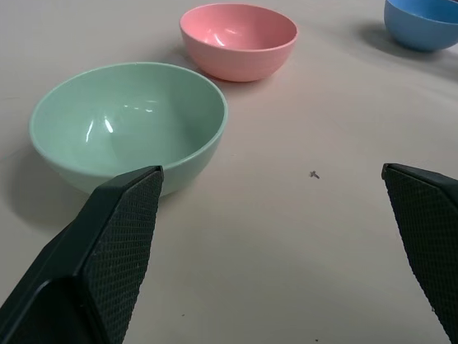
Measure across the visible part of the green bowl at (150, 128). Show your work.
Real span ~ 11.9 cm
Edges: (29, 124), (223, 131)
Span in pixels = sqrt((223 - 29)**2 + (131 - 124)**2) = 194 px
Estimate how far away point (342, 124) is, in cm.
31.8
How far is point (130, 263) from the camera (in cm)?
7.4
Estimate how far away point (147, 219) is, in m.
0.087
